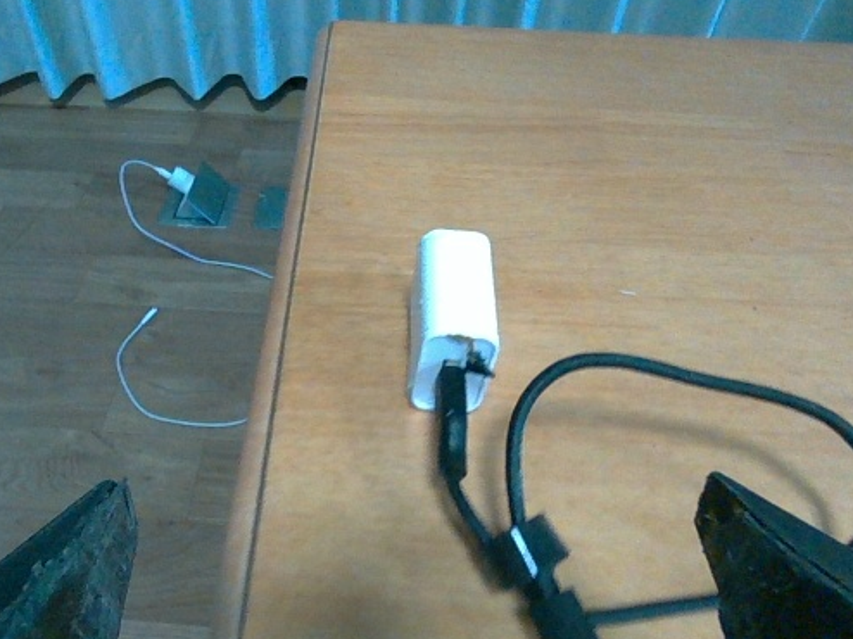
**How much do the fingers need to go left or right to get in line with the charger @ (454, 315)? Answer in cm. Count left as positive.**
-2.7

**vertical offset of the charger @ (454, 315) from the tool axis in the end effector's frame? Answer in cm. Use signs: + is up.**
-2.1

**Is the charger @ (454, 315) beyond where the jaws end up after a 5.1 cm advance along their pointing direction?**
Yes.

